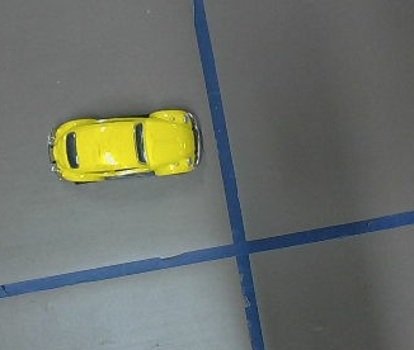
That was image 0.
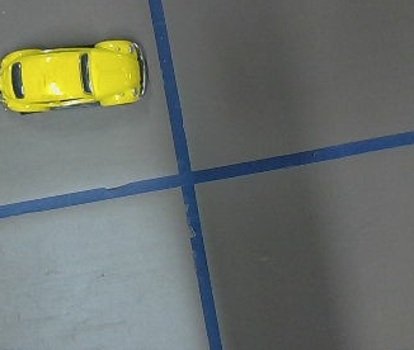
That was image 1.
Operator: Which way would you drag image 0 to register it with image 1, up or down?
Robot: up
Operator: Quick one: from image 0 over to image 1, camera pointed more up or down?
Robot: down
